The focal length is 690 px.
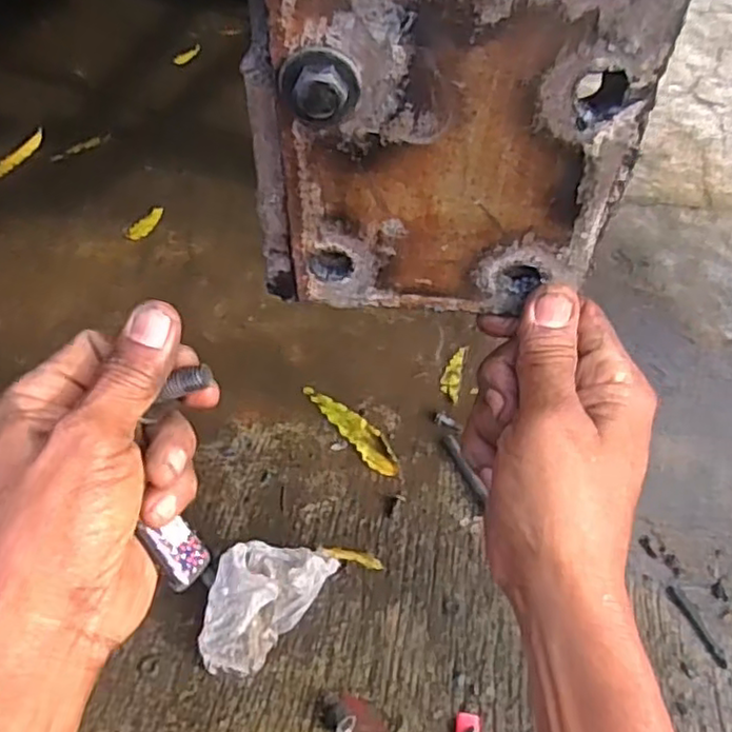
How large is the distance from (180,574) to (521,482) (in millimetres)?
140

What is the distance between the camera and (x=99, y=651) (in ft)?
0.818

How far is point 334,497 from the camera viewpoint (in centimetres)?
88.5

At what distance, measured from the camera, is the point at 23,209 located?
4.163 ft

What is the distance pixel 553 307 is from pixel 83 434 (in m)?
0.186

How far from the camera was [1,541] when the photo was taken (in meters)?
0.230

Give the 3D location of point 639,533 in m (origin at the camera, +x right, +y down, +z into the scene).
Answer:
(0.343, 0.209, 0.873)

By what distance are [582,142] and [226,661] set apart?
64.8 centimetres

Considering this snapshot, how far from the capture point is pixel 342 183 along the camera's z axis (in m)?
0.249

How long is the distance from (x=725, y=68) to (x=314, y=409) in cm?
159.8

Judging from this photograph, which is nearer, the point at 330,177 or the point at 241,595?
the point at 330,177

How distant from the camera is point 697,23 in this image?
2.064m

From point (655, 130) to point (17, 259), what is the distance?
1.395m

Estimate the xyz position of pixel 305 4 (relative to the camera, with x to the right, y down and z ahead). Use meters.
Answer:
(-0.018, -0.105, 0.197)

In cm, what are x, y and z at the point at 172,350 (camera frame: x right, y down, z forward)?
(-7.8, -0.7, 27.8)

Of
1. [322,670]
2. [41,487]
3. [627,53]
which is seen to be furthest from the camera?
[322,670]

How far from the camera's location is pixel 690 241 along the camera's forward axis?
1305mm

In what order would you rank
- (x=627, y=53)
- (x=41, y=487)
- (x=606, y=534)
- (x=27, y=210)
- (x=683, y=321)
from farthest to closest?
(x=27, y=210) > (x=683, y=321) > (x=606, y=534) > (x=41, y=487) > (x=627, y=53)

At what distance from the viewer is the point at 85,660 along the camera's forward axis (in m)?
0.246

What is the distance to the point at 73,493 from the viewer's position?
0.235 metres

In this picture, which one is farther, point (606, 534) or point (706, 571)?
point (706, 571)

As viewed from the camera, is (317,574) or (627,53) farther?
(317,574)

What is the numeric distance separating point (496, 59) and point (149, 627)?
2.360ft
